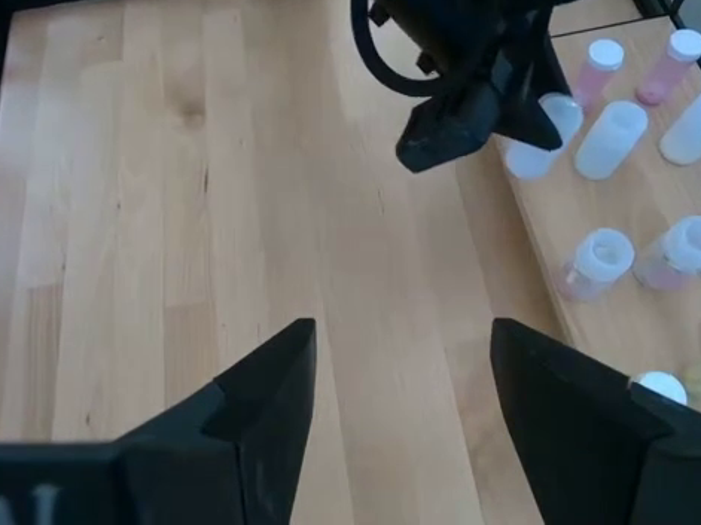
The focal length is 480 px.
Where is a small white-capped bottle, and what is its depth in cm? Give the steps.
Location: (596, 265)
Edges: (576, 250), (613, 282)
Apparent size = √((613 - 576)² + (282 - 250)²) = 49 px
Physical size ≈ 3.1 cm
Distance = focal length · physical size / apparent size = 480 · 3.1 / 49 = 30.4 cm
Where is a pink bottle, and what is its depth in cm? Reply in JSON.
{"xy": [685, 43], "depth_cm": 36.8}
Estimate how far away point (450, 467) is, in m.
0.364
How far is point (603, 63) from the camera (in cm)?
36.8
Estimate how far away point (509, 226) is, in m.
0.436
